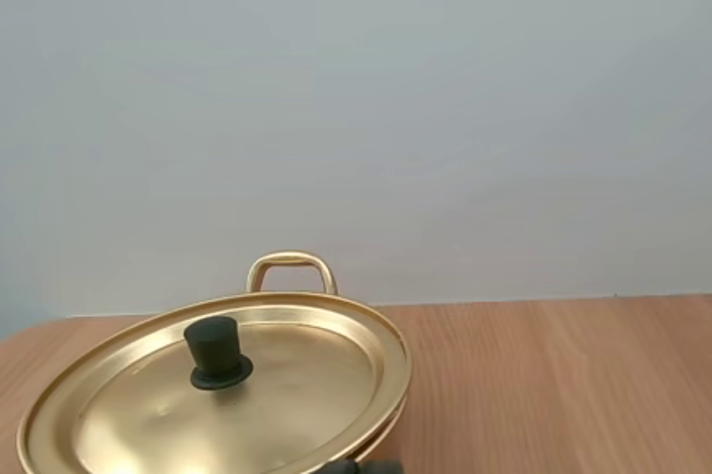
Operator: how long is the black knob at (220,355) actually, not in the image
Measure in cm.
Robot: close to 3.0 centimeters
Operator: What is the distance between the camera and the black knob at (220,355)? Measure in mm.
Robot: The black knob at (220,355) sits about 272 millimeters away.
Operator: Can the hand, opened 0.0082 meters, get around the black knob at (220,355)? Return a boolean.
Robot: false
